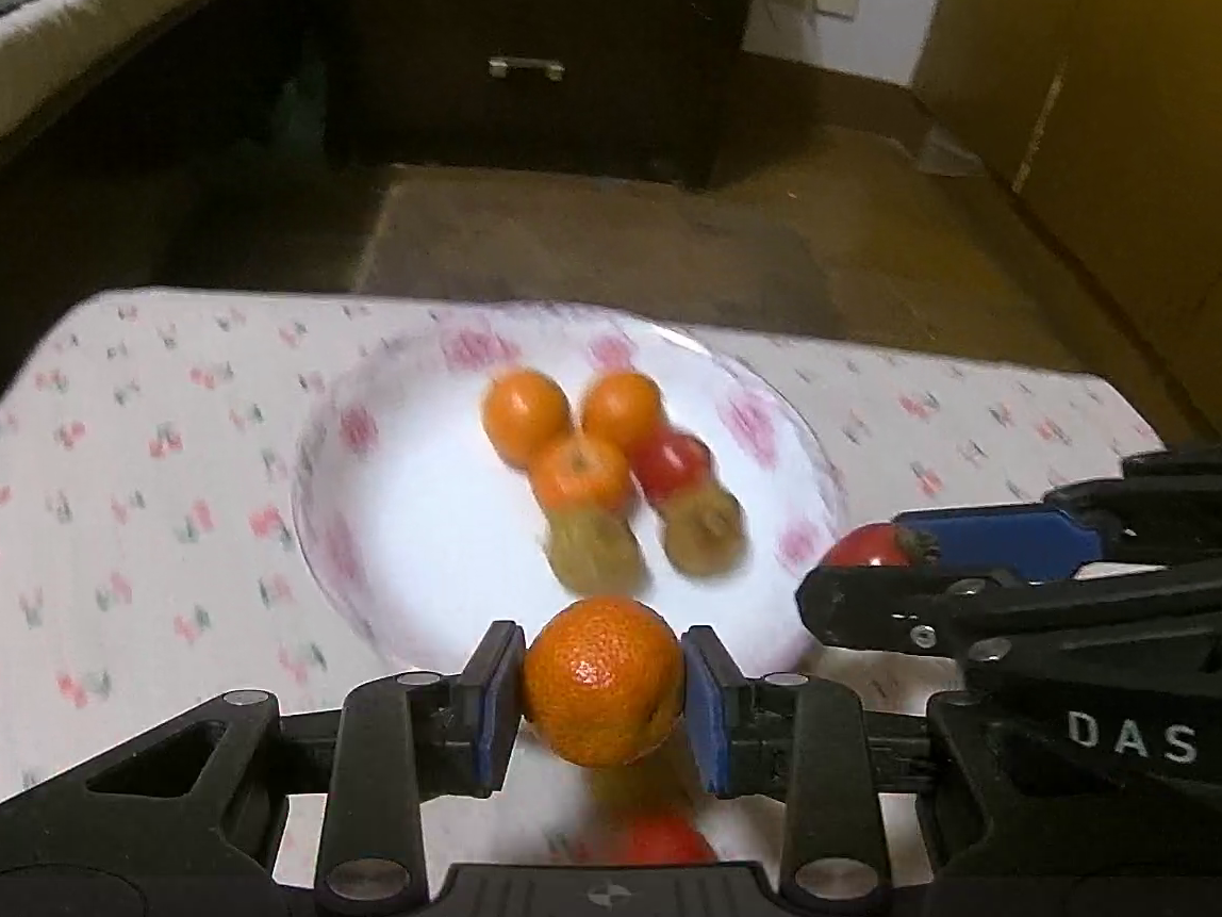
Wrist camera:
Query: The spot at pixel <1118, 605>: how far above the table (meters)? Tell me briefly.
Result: The spot at pixel <1118, 605> is 0.143 m above the table.
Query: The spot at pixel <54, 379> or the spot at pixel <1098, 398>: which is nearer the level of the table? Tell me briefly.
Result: The one that's lower is the spot at pixel <54, 379>.
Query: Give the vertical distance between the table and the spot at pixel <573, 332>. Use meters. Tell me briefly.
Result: Relative to the table, the height of the spot at pixel <573, 332> is 0.033 m.
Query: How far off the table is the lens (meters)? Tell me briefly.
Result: The camera is 0.216 m above the table.
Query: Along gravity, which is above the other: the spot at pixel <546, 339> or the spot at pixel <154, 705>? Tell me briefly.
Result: The one that's higher is the spot at pixel <546, 339>.
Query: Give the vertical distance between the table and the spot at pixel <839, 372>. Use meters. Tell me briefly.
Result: Measured up from the table, the spot at pixel <839, 372> is at 0.021 m.
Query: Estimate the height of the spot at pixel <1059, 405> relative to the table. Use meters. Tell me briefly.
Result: Relative to the table, the height of the spot at pixel <1059, 405> is 0.024 m.
